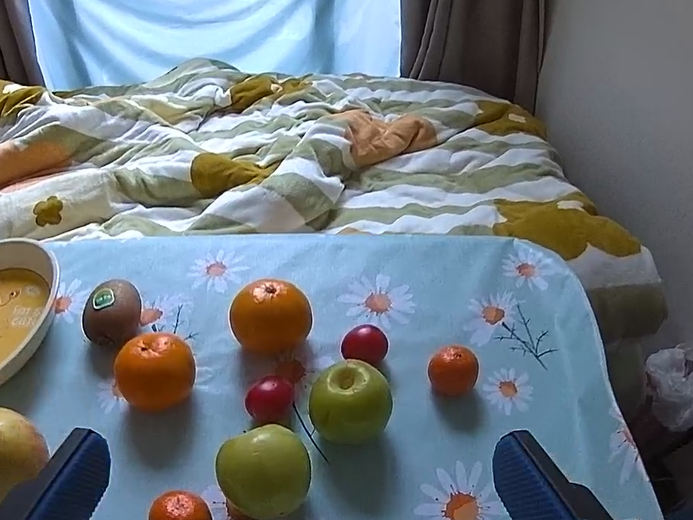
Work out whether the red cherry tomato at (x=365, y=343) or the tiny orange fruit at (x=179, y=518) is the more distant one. red cherry tomato
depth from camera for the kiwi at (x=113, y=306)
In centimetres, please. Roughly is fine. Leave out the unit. 33
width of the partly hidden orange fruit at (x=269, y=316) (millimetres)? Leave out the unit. 57
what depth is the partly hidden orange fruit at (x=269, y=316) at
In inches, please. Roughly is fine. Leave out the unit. 12
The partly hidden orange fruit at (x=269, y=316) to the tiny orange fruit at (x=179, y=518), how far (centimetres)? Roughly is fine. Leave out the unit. 15
